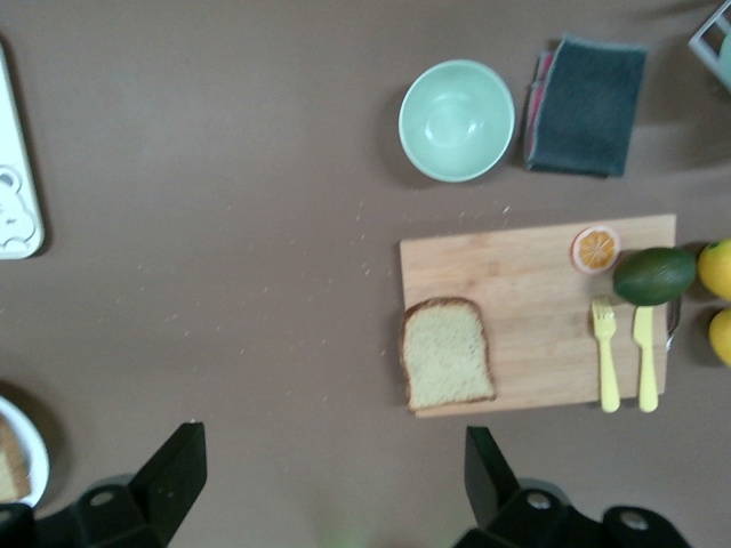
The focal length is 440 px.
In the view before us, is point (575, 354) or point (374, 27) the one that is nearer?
point (374, 27)

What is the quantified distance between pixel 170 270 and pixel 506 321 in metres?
0.430

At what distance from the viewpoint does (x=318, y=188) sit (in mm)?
532

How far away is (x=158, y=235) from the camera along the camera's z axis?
0.549 meters

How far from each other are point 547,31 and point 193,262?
0.496 meters

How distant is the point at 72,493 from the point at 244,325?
38.2cm

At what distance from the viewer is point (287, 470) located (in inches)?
24.70

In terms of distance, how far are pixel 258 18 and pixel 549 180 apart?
383 millimetres

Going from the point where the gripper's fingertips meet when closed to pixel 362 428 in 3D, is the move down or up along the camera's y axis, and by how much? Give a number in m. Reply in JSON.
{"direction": "down", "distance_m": 0.152}

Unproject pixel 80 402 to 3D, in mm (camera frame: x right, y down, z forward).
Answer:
(-399, 176, 607)

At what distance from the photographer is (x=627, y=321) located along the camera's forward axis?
55.3 centimetres

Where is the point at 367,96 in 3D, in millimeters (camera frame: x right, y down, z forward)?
(-1, -206, 507)

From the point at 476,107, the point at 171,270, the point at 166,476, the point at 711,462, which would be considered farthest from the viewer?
the point at 711,462

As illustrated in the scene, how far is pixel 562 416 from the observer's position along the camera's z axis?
59.9 centimetres

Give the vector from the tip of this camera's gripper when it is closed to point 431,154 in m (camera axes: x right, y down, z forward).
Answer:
(0.082, -0.197, 0.338)

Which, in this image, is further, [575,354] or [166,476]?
[575,354]

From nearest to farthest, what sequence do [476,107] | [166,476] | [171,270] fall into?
1. [166,476]
2. [476,107]
3. [171,270]

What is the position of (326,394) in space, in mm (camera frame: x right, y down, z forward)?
(-57, 161, 598)

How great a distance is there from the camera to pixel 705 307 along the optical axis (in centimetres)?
55.9

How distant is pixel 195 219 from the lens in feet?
1.782

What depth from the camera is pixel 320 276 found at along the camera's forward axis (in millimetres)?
559

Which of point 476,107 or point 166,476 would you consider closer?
point 166,476

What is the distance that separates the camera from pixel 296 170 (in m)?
0.528

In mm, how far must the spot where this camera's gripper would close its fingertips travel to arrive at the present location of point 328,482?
526

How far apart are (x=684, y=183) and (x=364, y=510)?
1.989 ft

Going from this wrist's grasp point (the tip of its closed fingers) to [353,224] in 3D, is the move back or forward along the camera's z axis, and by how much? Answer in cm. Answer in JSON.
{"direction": "forward", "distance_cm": 37.9}

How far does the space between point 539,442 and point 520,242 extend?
0.288m
